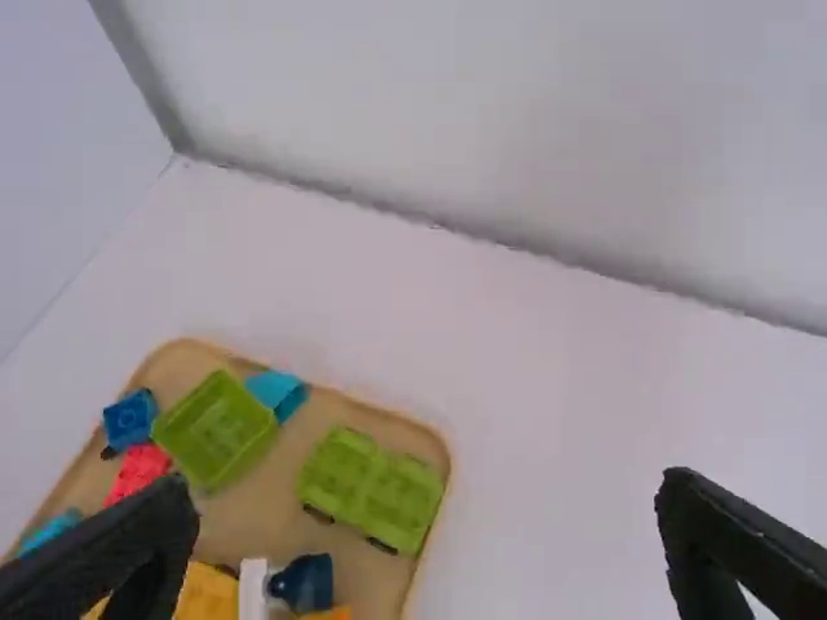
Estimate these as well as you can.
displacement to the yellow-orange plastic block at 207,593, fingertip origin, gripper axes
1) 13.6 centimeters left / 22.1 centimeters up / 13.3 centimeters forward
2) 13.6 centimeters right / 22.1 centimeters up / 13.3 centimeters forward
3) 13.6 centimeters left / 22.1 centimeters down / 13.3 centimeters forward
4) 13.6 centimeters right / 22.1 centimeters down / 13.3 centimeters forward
3) 13.6 centimeters left / 22.1 centimeters down / 13.3 centimeters forward
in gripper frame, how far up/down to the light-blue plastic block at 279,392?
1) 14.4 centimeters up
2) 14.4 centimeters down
2) 14.4 centimeters down
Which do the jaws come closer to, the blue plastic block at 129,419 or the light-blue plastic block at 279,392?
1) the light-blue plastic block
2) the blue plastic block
1) the light-blue plastic block
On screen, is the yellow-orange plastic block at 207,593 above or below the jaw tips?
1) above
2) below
2) below
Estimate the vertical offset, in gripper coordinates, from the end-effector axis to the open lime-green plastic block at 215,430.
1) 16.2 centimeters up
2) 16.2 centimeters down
2) 16.2 centimeters down
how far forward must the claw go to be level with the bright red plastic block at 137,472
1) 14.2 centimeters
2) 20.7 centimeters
2) 20.7 centimeters
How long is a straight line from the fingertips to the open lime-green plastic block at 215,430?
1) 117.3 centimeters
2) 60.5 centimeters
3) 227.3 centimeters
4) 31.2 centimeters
4) 31.2 centimeters
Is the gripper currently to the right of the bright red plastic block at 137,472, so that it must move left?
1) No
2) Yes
2) Yes
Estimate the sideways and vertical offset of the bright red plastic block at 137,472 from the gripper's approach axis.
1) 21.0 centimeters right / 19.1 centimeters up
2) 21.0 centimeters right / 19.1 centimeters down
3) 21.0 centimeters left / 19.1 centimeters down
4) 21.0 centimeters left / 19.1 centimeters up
3) 21.0 centimeters left / 19.1 centimeters down
